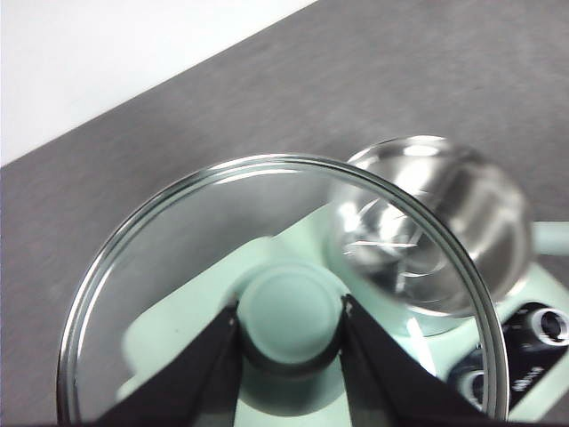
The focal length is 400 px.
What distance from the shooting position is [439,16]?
631 millimetres

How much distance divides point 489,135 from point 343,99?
19.6 centimetres

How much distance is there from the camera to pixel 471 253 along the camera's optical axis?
1.177ft

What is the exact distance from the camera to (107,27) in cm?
47.2

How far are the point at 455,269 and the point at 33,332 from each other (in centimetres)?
43.4

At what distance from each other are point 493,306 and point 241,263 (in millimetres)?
244

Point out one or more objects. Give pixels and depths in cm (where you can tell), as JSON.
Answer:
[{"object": "glass lid", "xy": [178, 241]}, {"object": "small steamer", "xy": [503, 223], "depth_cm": 33.3}]

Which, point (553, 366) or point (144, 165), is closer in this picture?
point (553, 366)

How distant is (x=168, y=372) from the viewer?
3.22 inches

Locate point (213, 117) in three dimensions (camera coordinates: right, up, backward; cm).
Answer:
(-10.4, 13.0, -54.5)

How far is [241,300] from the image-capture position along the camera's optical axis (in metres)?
0.113

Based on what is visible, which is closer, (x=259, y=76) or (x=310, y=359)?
(x=310, y=359)

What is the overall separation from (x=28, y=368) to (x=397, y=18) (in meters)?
0.668

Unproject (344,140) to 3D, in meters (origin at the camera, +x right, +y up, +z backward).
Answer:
(0.069, 0.096, -0.526)

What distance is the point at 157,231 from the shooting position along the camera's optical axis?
0.170 m

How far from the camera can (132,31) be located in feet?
1.624

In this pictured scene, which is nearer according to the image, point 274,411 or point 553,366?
point 274,411

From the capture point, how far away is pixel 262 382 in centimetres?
11.1
